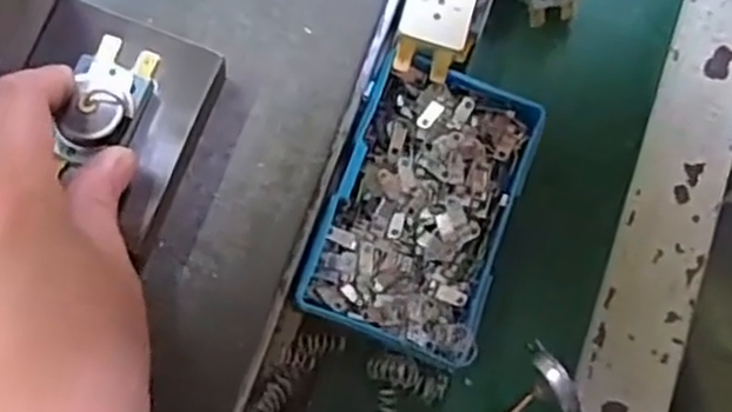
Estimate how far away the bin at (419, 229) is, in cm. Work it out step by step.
Endpoints: (481, 81), (377, 341)
Real size ≈ 11.4 cm
Size in pixels = √((481 − 377)² + (341 − 81)²) = 280 px
Focal length ≈ 820 px
Distance = focal length × real size / size in pixels = 820 × 11.4 / 280 = 33.4 cm
